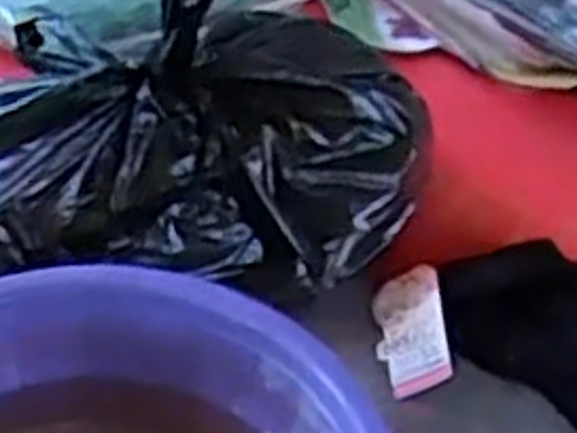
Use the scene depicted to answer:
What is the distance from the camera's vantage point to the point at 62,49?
2.749 ft

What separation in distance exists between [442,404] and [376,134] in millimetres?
169

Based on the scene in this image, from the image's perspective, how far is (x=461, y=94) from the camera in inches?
39.40

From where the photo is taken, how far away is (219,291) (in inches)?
27.80

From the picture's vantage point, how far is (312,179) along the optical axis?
0.808 m

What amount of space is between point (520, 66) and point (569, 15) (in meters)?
0.097

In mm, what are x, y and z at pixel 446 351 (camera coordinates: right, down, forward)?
(96, 82, 803)

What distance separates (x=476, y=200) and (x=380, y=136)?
13.9cm

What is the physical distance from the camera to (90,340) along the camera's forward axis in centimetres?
71.2

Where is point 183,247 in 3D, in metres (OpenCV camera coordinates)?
(-0.065, 0.019, 0.803)

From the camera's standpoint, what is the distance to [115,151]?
2.522 ft

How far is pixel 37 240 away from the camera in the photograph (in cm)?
75.9

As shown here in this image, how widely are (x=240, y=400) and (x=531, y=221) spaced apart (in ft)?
0.959

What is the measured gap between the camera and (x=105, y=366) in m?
0.717

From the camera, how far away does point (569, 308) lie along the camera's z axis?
79.3cm

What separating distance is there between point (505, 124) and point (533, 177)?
0.175 ft

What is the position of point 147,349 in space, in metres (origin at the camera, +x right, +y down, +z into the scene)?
(-0.078, 0.073, 0.715)

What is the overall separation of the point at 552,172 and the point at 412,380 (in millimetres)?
219
